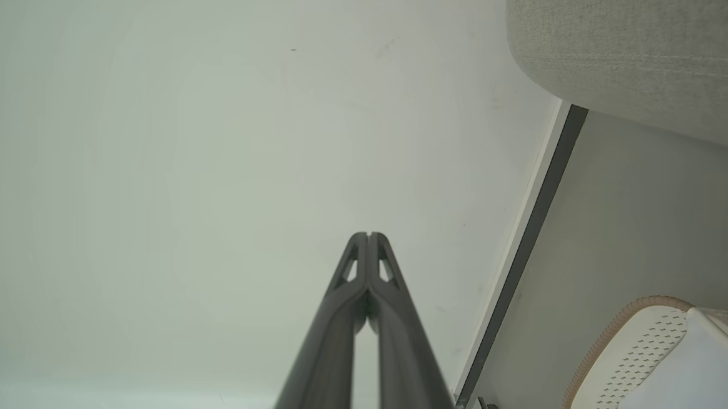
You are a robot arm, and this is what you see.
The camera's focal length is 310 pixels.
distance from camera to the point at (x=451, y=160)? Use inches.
25.9

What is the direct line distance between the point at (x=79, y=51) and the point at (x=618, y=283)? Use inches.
40.8

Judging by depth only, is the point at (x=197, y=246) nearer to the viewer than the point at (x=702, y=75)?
No

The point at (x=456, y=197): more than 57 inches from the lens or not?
No

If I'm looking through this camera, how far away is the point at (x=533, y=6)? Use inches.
10.7

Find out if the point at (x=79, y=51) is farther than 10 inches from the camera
Yes

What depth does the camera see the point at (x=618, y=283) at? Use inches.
20.3

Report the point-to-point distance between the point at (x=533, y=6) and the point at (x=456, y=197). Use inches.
18.1

